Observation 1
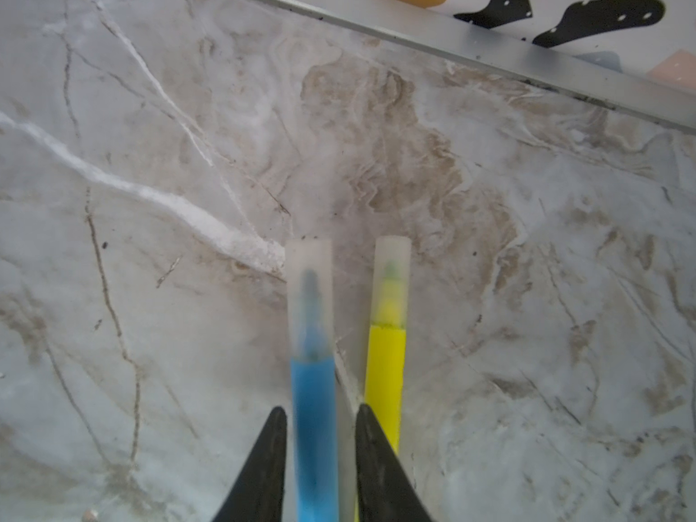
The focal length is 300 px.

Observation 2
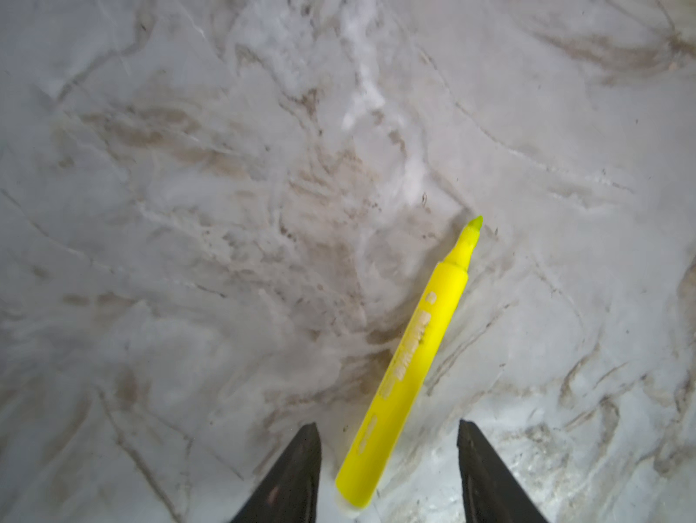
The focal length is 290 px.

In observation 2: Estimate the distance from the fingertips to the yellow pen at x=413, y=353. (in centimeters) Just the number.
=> 3.2
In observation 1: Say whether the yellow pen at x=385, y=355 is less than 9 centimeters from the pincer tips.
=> yes
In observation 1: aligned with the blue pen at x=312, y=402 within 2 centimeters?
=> yes
